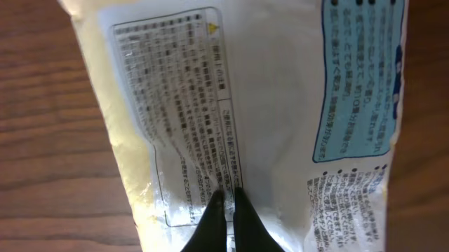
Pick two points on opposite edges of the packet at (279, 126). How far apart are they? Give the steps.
True size ≈ 15.8 cm
Opposite edges: (106, 126), (399, 126)
Apparent size = 399 - 106 = 293 px
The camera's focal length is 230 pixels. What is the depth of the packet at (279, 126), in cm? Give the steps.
Distance from the camera = focal length × true size / apparent size = 230 × 15.8 / 293 = 12.4 cm
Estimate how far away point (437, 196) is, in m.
0.135
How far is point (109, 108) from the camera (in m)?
0.118
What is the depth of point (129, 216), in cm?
13.4
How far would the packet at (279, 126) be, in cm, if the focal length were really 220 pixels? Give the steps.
Distance from the camera = focal length × true size / apparent size = 220 × 15.8 / 293 = 11.9 cm
